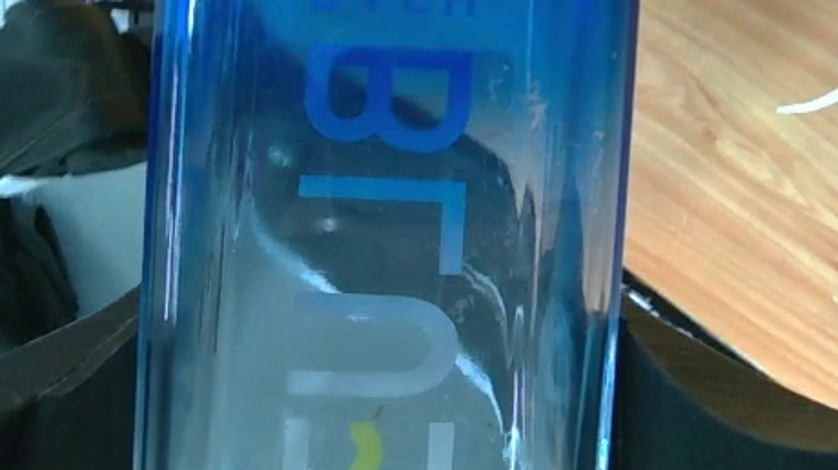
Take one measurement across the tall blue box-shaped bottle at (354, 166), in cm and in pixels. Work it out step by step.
Real span ≈ 5.6 cm
Endpoints: (151, 156), (623, 180)
Span in pixels = √((623 - 151)² + (180 - 156)²) = 473 px
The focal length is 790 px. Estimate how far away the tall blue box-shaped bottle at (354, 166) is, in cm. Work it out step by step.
Distance from the camera = focal length · real span / span in pixels = 790 · 5.6 / 473 = 9.4 cm
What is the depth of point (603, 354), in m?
0.093
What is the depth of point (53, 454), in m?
0.078
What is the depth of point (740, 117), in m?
0.295
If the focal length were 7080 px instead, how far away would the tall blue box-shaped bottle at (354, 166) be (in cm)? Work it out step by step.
Distance from the camera = focal length · real span / span in pixels = 7080 · 5.6 / 473 = 83.8 cm
